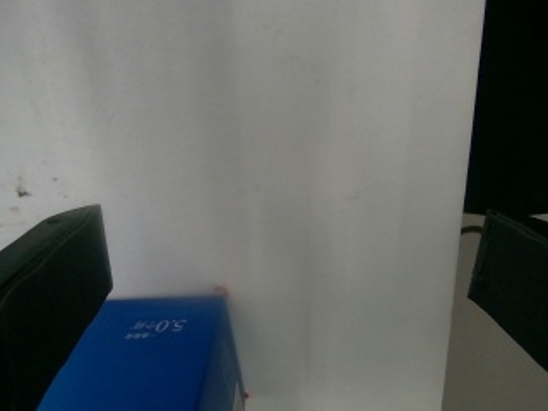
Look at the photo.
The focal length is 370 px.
Prompt: What's the as-the-crow-flies distance from the dark-blue box seen at (148, 360) to pixel (189, 95)? A rough figure will do.
Response: 14 cm

Prompt: Is it the case that pixel (244, 247) is closer to the camera than the dark-blue box seen at (148, 360)?
Response: No

Prompt: How far off is pixel (64, 124) from whoever took this picture? A rough figure will do.
Response: 20 cm

